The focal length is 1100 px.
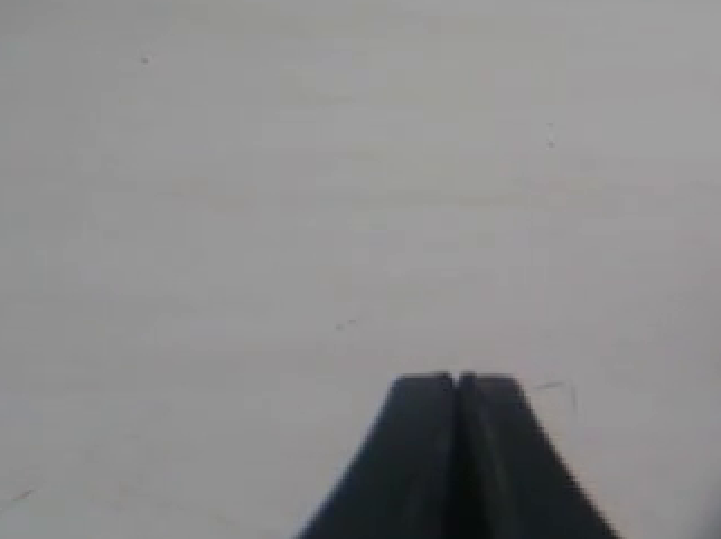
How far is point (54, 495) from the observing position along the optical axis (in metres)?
0.338

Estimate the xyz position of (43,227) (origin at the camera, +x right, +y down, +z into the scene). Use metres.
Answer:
(-0.120, -0.017, 0.432)

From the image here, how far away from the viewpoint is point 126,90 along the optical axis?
1.665ft

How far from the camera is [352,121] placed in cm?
48.4

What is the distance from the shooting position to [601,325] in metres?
0.382

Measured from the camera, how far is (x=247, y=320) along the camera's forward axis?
15.33 inches

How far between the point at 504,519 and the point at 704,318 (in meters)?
0.315

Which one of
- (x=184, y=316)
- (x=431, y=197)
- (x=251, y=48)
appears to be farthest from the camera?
(x=251, y=48)

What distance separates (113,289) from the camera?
1.328 ft

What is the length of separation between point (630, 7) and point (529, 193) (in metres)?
0.179

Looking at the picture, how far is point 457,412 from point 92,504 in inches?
9.84

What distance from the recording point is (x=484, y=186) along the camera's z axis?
445 mm

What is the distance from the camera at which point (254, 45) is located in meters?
0.538

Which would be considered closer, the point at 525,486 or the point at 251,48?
the point at 525,486

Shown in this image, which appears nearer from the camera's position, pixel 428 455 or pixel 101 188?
pixel 428 455

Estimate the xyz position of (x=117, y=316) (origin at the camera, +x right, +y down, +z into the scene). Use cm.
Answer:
(-8.3, 1.6, 39.3)

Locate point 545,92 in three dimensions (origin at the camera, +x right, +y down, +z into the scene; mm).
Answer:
(85, -81, 499)

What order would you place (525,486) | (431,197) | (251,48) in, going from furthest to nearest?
(251,48) > (431,197) > (525,486)

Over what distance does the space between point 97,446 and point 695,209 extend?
239mm

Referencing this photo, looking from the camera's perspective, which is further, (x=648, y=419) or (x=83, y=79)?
(x=83, y=79)

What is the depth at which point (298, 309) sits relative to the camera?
393 millimetres

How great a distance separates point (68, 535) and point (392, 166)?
198 mm

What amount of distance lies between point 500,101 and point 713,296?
0.488ft
